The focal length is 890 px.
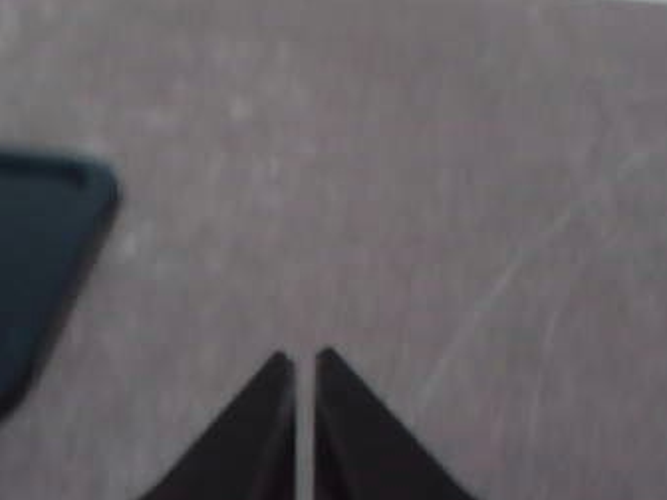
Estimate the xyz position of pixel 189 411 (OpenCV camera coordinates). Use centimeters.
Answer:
(-4.6, 5.1, 29.0)

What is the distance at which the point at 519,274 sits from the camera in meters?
0.373

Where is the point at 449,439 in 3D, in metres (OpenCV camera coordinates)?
(0.037, 0.060, 0.294)

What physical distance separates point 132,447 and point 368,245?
0.142 metres

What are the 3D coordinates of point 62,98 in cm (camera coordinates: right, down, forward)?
(-14.1, -7.9, 45.6)

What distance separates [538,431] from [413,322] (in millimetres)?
62

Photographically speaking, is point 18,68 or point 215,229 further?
point 18,68

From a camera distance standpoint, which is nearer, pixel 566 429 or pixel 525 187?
pixel 566 429

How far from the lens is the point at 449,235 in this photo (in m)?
0.392

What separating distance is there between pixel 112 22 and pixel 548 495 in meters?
0.394

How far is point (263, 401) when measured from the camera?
0.106m

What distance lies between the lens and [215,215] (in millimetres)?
384

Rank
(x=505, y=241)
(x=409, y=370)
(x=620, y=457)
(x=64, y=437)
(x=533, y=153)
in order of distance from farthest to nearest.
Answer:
(x=533, y=153)
(x=505, y=241)
(x=409, y=370)
(x=620, y=457)
(x=64, y=437)

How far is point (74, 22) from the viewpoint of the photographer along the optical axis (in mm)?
535

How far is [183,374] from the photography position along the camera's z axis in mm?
303

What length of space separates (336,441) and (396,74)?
44.6cm

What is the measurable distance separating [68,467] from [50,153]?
6.87 inches

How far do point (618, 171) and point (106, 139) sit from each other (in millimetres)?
255

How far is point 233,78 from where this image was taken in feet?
1.630

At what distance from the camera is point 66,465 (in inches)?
10.50

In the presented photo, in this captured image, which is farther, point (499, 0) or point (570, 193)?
point (499, 0)

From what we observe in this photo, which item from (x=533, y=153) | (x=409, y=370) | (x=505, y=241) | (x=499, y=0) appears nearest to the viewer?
(x=409, y=370)

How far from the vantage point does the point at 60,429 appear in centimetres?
27.8
